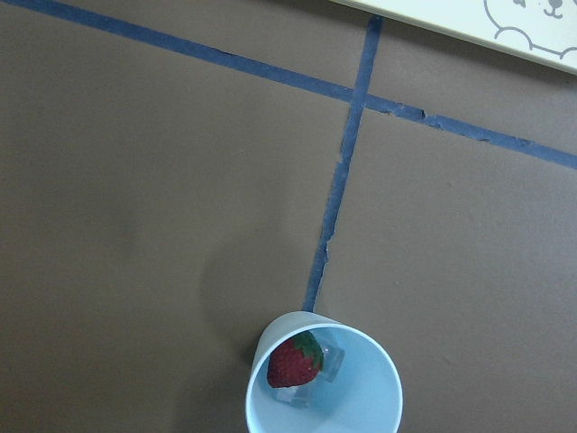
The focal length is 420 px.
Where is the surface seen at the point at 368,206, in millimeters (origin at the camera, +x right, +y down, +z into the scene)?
(55, -9, 290)

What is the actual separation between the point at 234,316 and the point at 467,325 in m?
0.165

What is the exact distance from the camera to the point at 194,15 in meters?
0.276

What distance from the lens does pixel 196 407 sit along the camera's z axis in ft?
0.901

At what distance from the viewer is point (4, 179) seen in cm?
26.1

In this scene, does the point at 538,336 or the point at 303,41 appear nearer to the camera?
the point at 303,41

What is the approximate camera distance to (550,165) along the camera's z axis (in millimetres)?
308

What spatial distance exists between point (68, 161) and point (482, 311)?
11.78 inches

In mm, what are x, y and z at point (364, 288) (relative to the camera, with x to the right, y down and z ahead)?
(52, 48, 290)

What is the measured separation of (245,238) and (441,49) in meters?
0.192

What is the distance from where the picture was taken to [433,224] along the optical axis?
29.6 cm

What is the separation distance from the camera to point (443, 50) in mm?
298

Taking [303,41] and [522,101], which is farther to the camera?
[522,101]

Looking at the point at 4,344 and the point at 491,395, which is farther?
the point at 491,395

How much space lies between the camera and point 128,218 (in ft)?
0.887

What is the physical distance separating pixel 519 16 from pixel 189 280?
0.301 meters

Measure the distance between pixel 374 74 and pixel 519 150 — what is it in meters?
0.120

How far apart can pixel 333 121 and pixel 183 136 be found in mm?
101

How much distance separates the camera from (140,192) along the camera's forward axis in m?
0.271

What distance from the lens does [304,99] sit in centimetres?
28.5

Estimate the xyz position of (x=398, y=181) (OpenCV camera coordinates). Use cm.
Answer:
(7.6, -2.6, 29.3)
